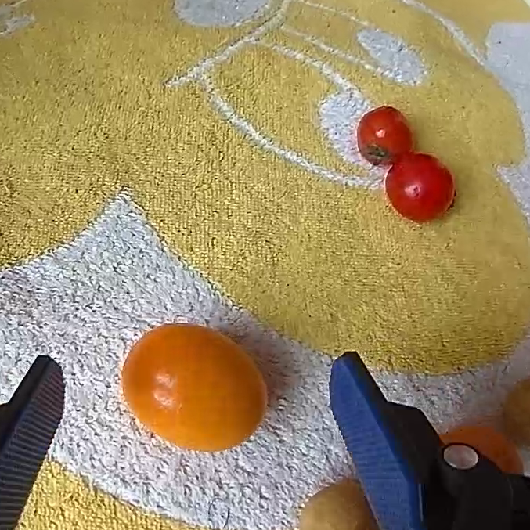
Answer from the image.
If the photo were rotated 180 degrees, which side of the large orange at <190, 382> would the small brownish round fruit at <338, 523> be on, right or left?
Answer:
left
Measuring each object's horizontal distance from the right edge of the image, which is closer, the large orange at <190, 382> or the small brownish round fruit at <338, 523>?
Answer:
the small brownish round fruit
